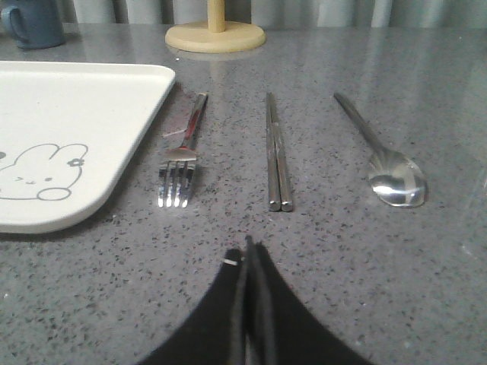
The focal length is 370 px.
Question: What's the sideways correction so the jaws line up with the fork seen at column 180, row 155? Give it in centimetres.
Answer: 4.5 centimetres to the left or so.

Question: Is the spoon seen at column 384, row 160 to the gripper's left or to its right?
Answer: Right for the spoon seen at column 384, row 160.

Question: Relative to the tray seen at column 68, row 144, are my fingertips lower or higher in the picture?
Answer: The fingertips are lower in the picture.

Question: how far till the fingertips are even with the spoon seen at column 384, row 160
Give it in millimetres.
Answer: About 163 millimetres along the axis.

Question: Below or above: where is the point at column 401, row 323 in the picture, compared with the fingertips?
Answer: The point at column 401, row 323 appears below the fingertips in the picture.

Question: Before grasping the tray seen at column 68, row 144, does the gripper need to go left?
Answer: Yes

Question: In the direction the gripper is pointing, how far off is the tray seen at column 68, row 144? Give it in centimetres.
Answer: 18.2 centimetres.

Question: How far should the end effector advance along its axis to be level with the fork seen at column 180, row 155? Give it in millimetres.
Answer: 141 millimetres more.

